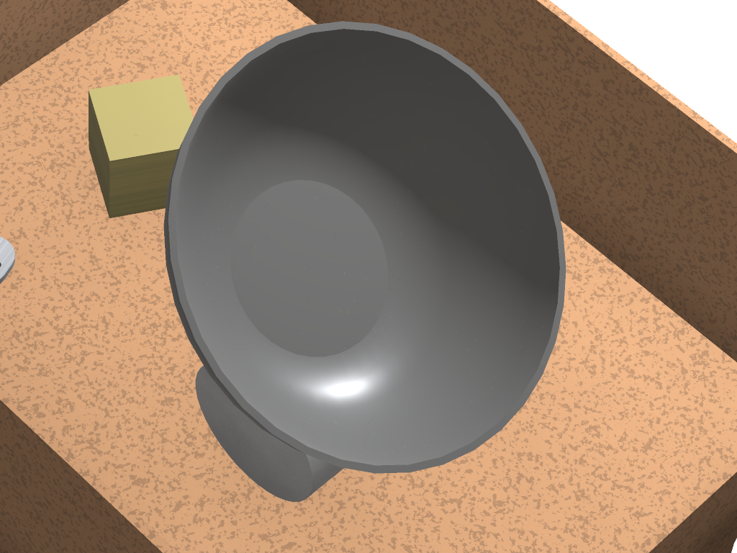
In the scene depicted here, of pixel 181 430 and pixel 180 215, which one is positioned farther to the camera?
pixel 181 430

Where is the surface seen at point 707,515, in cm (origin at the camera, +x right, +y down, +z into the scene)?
(12.6, 8.9, 94.2)

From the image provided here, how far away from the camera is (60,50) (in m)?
1.18

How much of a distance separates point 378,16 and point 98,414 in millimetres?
233

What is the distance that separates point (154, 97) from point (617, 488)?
0.870ft

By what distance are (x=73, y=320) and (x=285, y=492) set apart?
12.9cm

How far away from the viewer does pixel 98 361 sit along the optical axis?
1.08 m

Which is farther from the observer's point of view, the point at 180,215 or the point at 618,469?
the point at 618,469

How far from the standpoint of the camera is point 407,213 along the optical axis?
3.365ft

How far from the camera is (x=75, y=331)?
3.560 feet

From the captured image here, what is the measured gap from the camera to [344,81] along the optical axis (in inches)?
39.25

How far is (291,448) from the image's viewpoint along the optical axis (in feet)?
3.29

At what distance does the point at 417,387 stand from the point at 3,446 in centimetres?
16.7

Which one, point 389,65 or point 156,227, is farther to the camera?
point 156,227

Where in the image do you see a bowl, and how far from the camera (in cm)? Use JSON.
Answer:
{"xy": [365, 248], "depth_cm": 101.7}

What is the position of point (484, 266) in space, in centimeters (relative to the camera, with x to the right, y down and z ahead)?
(4.7, -0.4, 102.0)

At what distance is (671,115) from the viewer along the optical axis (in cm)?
104.0

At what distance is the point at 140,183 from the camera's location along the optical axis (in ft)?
3.64
